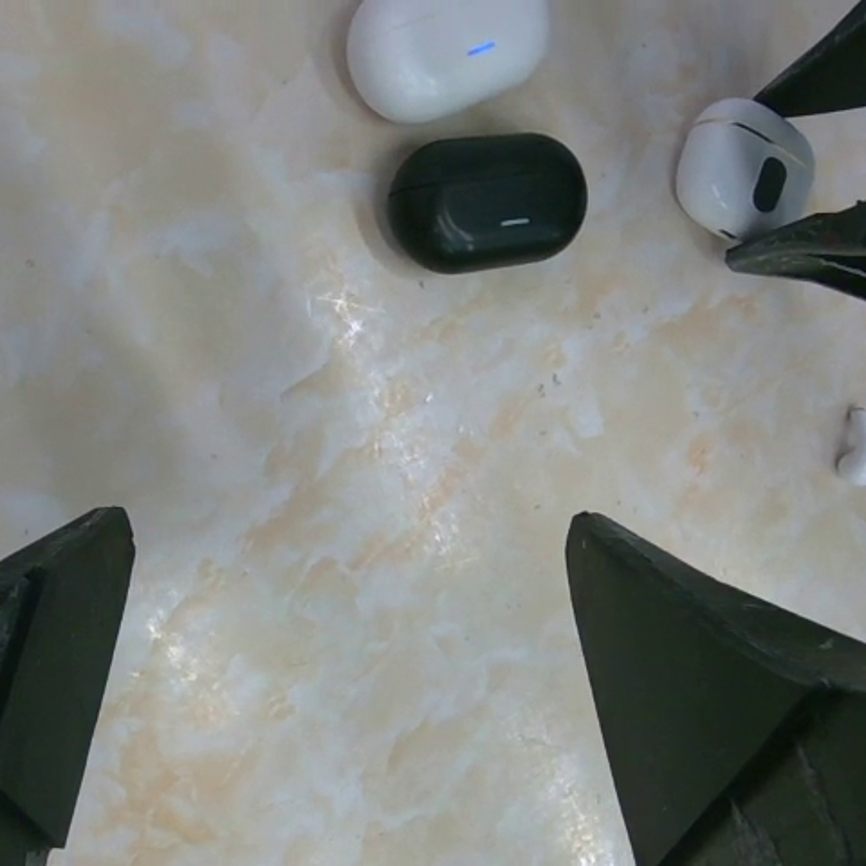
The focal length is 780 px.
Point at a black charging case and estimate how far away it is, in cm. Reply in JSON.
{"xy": [486, 193], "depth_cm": 22.9}
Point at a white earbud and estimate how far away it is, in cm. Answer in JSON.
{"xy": [857, 468], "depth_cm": 32.1}
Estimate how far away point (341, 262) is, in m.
0.24
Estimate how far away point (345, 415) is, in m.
0.24
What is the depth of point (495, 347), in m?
0.26
